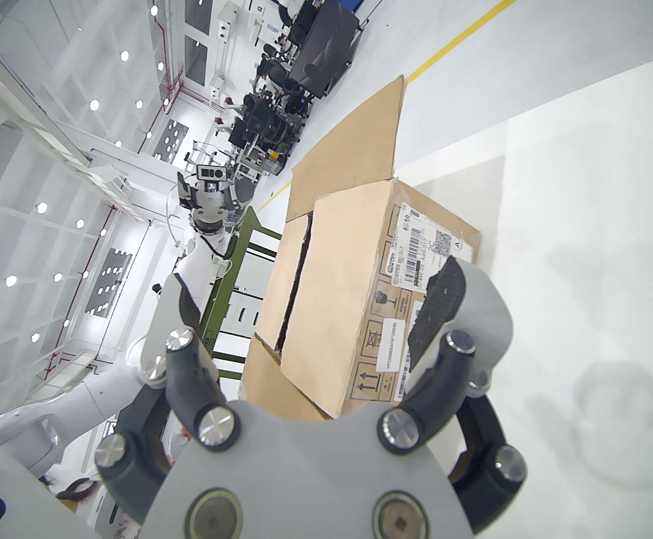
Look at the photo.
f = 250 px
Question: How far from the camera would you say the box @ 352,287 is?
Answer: approx. 23.6 cm

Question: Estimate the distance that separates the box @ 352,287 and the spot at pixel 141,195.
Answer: approx. 690.3 cm

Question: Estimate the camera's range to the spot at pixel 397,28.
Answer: approx. 231.8 cm

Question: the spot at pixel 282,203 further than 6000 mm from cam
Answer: no

